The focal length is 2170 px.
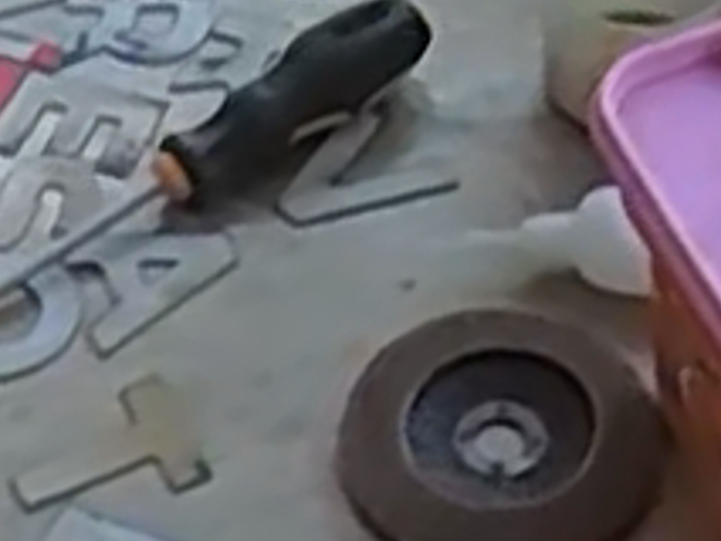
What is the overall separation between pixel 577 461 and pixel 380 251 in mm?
113

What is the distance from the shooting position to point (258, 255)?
724 millimetres

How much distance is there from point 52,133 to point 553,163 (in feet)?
0.566

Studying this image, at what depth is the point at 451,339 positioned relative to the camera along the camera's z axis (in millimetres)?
688

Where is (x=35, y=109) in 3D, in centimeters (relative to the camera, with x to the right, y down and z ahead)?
(-11.2, -5.6, 77.1)

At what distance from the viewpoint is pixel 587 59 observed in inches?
29.15

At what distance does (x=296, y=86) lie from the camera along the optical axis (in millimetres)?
741

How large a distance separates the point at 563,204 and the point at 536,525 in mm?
117

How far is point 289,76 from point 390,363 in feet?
0.405

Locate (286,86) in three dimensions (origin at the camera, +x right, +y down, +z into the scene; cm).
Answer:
(-2.5, -6.3, 74.2)

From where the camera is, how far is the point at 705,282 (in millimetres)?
535

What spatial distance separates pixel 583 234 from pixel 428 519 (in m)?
0.114

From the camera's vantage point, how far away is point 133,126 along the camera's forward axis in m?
0.756

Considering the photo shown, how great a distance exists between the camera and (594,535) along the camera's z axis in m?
0.639

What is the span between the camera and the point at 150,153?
0.738 m

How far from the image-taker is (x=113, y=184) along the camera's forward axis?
29.18 inches

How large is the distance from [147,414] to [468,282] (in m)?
0.114

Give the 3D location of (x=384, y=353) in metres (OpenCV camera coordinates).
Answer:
(0.007, 0.026, 0.677)
